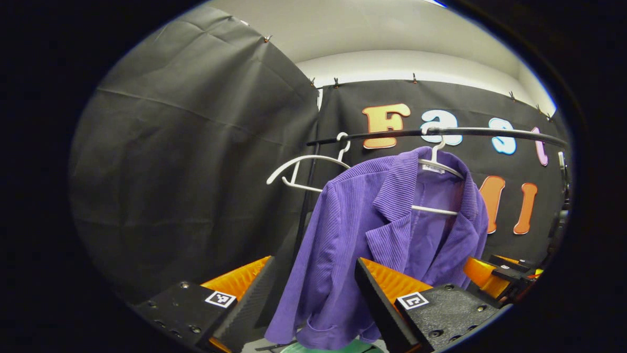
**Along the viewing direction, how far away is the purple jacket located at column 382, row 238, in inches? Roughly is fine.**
~9 inches

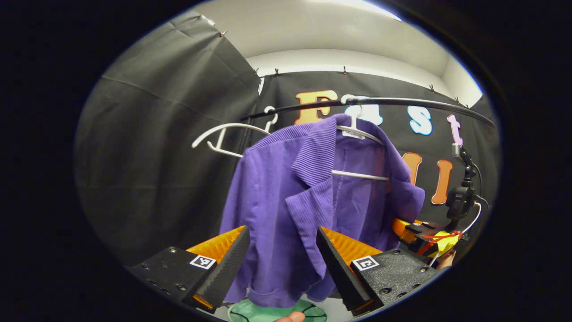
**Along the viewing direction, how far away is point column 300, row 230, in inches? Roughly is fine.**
~7 inches

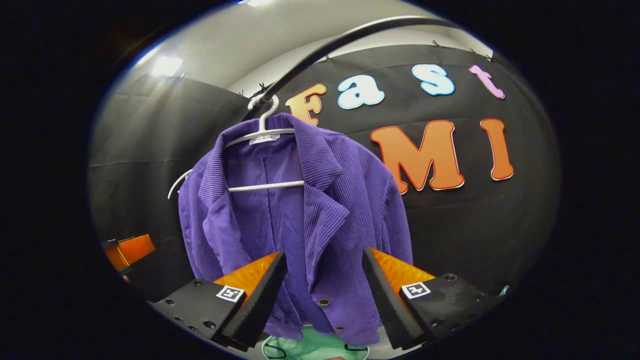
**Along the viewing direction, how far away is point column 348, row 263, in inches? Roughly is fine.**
~6 inches

